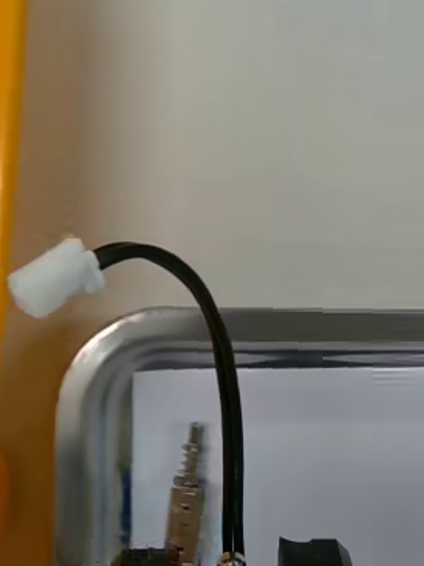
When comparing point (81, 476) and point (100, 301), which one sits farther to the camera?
point (100, 301)

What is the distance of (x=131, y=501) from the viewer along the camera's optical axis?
0.24 m

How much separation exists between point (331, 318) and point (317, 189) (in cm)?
6.2

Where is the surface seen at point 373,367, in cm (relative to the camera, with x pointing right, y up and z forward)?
(6.8, -3.5, 25.5)

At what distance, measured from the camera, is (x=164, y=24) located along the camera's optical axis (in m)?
0.26

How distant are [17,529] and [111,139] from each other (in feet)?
0.52

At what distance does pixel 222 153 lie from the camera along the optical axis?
10.06 inches

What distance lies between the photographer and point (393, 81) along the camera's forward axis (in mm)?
266

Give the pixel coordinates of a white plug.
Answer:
(53, 276)

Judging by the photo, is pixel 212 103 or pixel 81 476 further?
pixel 212 103

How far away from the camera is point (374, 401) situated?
0.26 meters

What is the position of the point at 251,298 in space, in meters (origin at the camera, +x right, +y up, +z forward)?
(0.017, -0.006, 0.254)

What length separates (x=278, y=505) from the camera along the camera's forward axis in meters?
0.25

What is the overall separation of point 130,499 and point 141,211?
11.5 cm

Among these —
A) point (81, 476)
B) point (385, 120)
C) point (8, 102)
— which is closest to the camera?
point (8, 102)

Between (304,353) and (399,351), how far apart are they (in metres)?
0.04

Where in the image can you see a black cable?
(209, 320)

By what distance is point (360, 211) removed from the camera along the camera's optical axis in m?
0.26

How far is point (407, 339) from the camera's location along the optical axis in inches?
9.10
